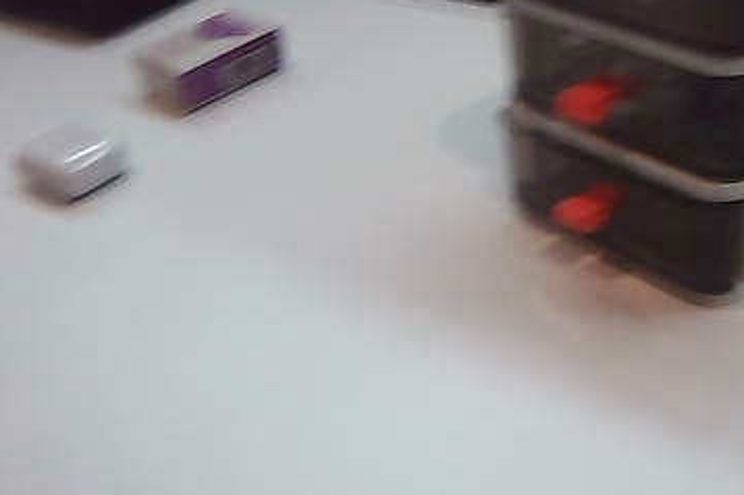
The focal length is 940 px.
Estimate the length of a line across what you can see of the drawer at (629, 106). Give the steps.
Physical size: about 3.7 cm
Endpoints: (620, 144), (643, 55)
Size in pixels = sqrt((643 - 620)^2 + (144 - 55)^2) = 92 px
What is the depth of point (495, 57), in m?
0.582
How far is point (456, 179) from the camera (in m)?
0.480
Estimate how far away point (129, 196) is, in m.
0.505
